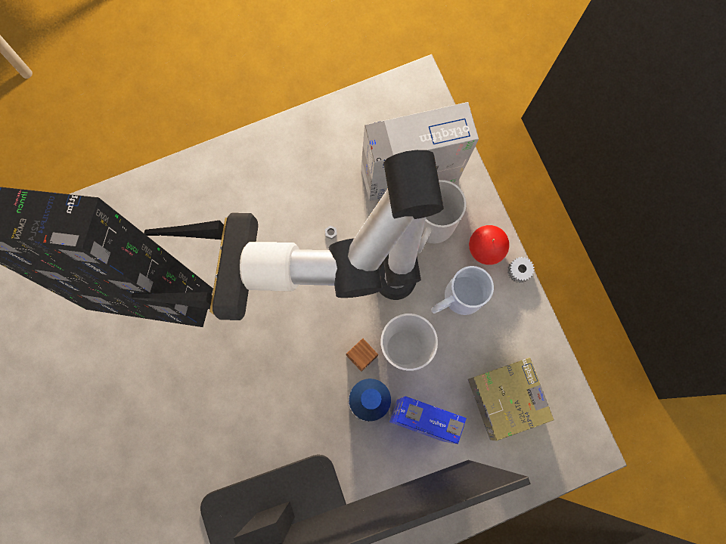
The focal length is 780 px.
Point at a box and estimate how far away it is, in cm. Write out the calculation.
Pixel: (428, 420)
Opposite edges: (423, 434), (433, 406)
Size in the image = √((433 - 423)² + (434 - 406)²) = 30 px
Actual size ≈ 4.1 cm
Depth = focal length · actual size / size in the image = 780 · 4.1 / 30 = 106.6 cm
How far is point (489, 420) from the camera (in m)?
1.212
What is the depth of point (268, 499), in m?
1.225
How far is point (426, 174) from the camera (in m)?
0.757
